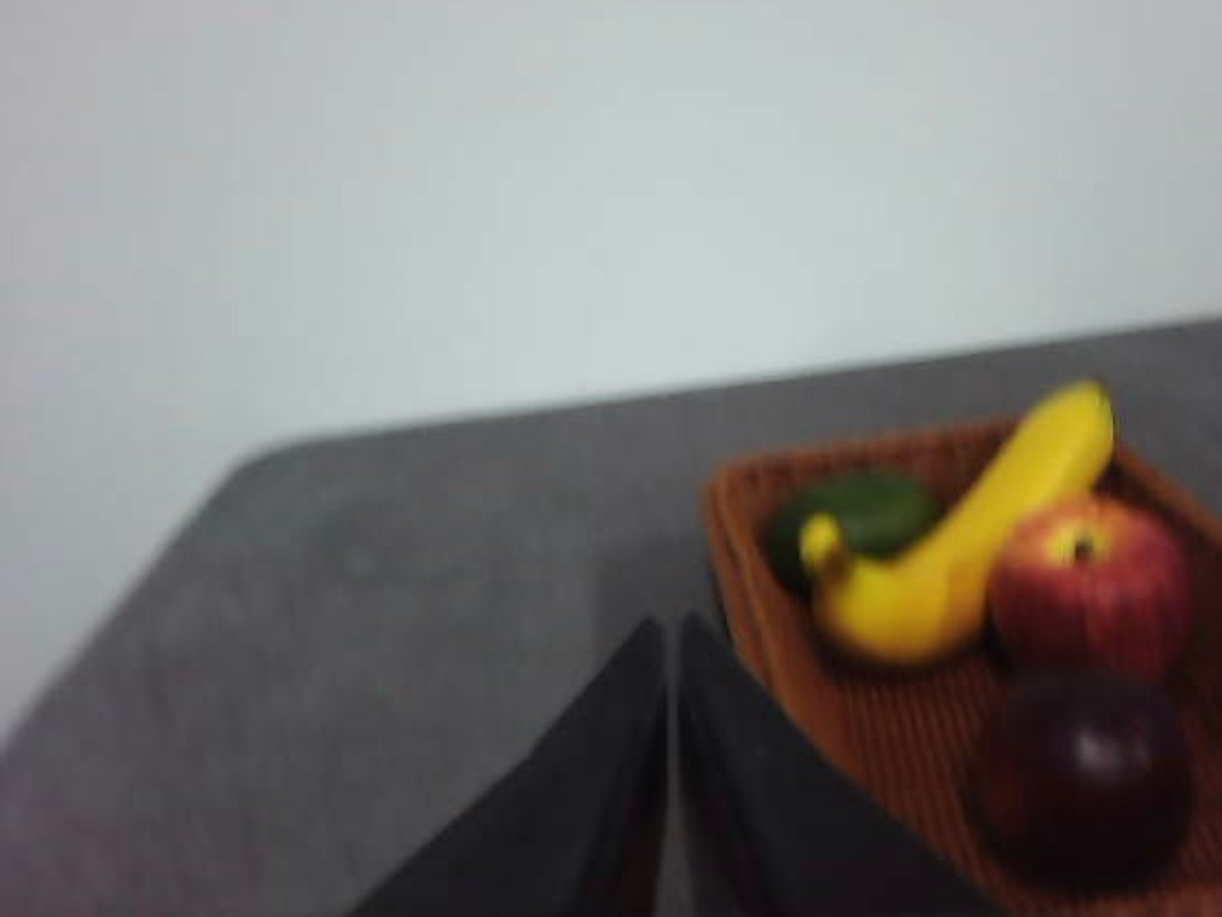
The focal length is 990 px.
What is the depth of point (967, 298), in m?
0.755
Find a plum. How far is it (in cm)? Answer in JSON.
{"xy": [1079, 780], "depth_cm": 27.6}
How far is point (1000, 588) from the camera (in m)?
0.368
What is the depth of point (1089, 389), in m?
0.447
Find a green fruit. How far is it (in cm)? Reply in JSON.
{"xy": [867, 511], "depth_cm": 42.8}
